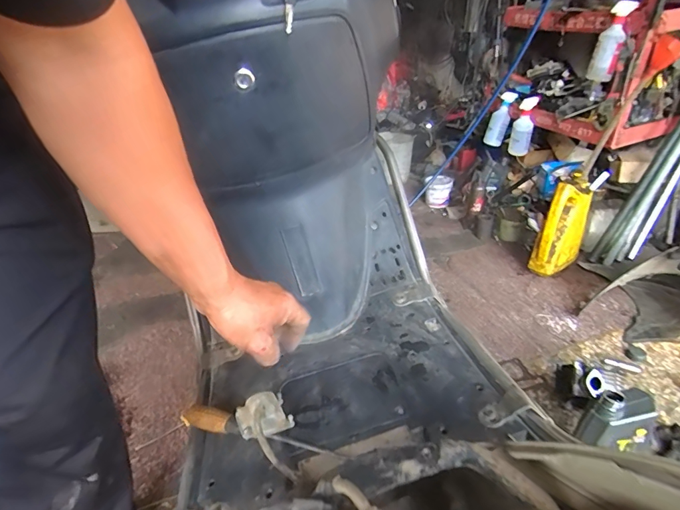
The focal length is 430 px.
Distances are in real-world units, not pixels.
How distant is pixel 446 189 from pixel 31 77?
1.659m

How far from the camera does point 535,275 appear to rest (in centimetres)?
132.2

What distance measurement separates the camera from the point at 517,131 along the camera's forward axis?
1639mm

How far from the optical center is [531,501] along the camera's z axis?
327 mm

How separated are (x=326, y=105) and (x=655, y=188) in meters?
1.207

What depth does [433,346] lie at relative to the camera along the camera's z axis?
0.661 meters

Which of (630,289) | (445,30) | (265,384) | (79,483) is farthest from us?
(445,30)

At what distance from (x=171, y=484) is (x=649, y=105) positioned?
1584 mm

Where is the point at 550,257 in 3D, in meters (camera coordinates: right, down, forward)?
(0.653, 0.009, 1.290)

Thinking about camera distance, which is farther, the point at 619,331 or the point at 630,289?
the point at 630,289

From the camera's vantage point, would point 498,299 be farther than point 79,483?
Yes

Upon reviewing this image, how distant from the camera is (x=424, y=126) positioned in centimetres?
206.8

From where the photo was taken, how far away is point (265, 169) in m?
0.622

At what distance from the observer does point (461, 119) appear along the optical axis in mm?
2162

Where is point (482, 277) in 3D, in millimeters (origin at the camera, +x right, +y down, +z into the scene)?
(458, 71, 1343)

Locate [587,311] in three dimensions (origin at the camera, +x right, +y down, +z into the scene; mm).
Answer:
(725, 164, 1213)

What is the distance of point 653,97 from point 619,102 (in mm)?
85

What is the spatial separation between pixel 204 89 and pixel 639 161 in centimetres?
150.6

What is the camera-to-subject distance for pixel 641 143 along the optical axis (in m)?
1.318

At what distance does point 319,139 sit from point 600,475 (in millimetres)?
514

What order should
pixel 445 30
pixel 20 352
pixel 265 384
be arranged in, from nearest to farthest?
pixel 20 352 → pixel 265 384 → pixel 445 30

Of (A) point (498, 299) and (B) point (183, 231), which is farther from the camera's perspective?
(A) point (498, 299)

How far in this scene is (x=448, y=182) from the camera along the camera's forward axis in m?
1.810
